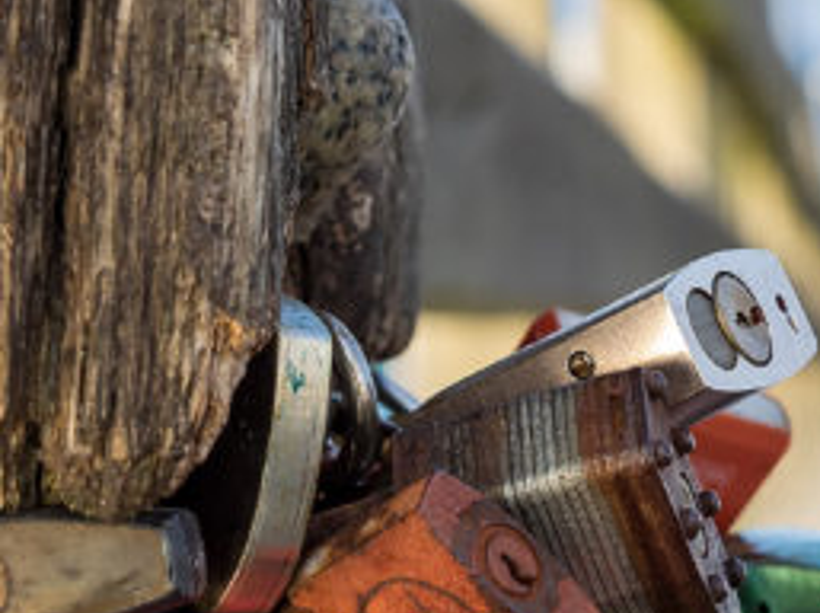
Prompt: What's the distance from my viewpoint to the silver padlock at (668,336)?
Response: 42.5 centimetres

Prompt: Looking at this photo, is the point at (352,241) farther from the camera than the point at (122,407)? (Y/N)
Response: Y

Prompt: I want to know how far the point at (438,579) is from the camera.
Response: 41.4 centimetres

